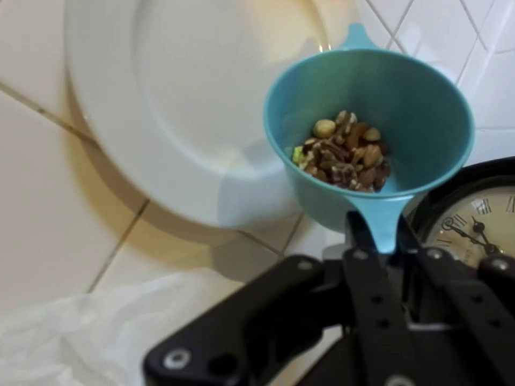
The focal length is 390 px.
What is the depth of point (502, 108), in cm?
42.6
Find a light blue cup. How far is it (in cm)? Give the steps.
Pixel: (362, 79)
Endpoints: (302, 206), (418, 61)
Apparent span = √((418 − 302)² + (206 − 61)²) = 186 px
True span ≈ 9.3 cm
Depth = focal length × true span ÷ apparent span = 390 × 9.3 ÷ 186 = 19.5 cm
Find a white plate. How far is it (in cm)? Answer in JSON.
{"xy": [177, 62], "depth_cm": 24.0}
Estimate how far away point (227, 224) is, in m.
0.255
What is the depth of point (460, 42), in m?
0.452
